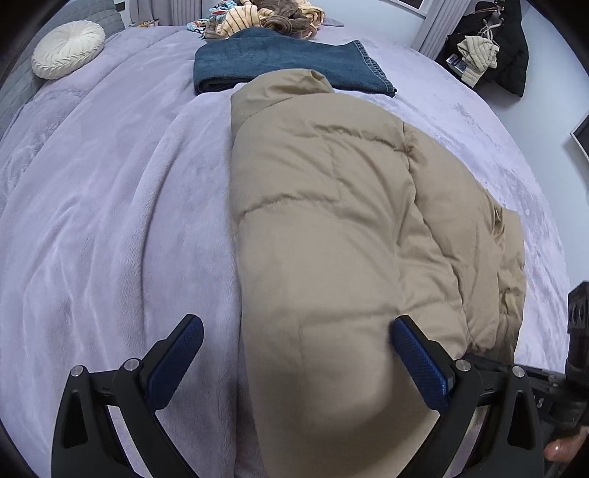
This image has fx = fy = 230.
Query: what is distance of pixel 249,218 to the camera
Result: Close to 14.0 cm.
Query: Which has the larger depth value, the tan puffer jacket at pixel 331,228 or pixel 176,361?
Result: The more distant is the tan puffer jacket at pixel 331,228.
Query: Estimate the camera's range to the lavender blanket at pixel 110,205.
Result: Depth: 19.2 cm.
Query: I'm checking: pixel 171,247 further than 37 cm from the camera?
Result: no
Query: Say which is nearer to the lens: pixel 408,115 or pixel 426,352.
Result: It looks like pixel 426,352 is nearer.
